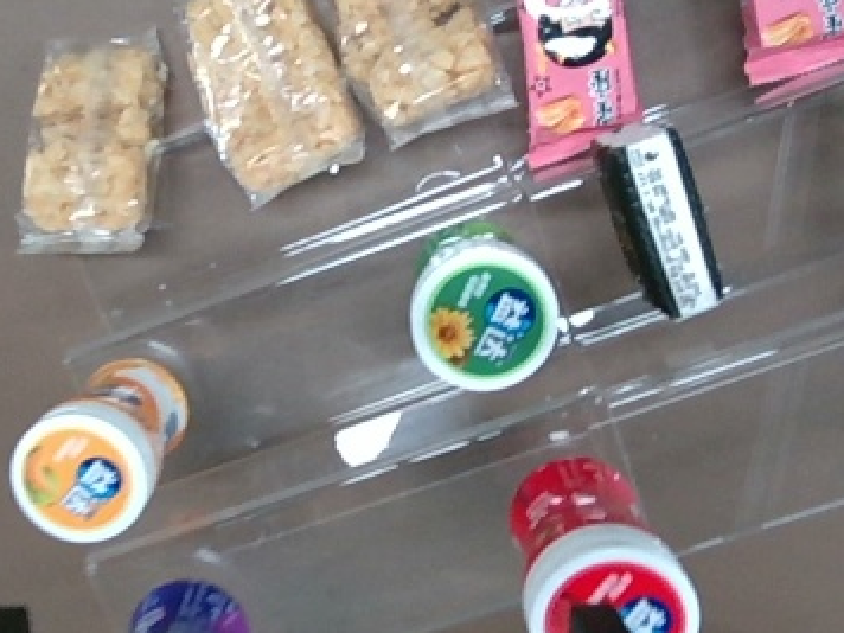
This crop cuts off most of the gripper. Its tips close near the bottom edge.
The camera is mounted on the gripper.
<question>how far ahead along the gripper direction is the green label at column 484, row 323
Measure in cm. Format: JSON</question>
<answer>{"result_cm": 18.9}</answer>
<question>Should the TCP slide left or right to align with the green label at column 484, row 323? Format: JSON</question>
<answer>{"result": "right"}</answer>
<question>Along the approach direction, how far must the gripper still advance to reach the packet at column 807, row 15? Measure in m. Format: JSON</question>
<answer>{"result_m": 0.277}</answer>
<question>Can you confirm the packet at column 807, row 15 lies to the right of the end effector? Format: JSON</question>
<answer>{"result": true}</answer>
